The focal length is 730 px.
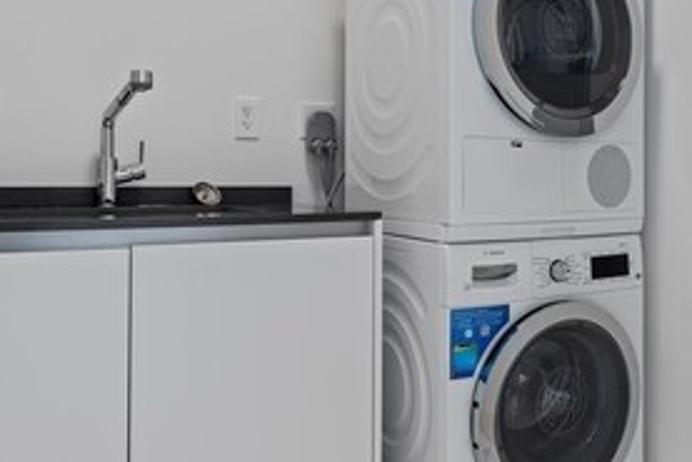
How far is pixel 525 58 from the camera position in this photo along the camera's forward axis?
64.7 inches

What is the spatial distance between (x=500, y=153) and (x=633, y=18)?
0.52 metres

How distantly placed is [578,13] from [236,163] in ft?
3.49

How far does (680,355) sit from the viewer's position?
1795 mm

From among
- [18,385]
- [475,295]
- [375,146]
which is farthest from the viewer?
[375,146]

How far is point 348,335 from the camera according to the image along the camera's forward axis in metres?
1.64

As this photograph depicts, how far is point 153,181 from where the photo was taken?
82.6 inches

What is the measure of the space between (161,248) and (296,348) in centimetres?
35

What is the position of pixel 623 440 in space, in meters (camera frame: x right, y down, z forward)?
(0.69, 0.51, 1.81)

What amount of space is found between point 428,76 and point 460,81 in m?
0.09

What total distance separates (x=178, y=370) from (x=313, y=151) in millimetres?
970

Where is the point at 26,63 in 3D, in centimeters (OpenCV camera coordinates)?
(-81, -44, 195)

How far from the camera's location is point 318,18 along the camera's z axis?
2263mm

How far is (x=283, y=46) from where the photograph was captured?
223 cm

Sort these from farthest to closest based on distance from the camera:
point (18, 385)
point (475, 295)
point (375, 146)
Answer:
point (375, 146) > point (475, 295) > point (18, 385)

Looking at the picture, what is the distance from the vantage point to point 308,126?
2271 mm

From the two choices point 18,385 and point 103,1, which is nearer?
point 18,385

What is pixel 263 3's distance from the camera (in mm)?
2194

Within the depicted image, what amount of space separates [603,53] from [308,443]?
3.71 ft

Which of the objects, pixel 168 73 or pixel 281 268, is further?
pixel 168 73

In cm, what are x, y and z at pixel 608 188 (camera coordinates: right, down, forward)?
(66, -11, 176)

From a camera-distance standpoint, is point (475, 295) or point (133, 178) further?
point (133, 178)

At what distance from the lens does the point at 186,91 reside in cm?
212
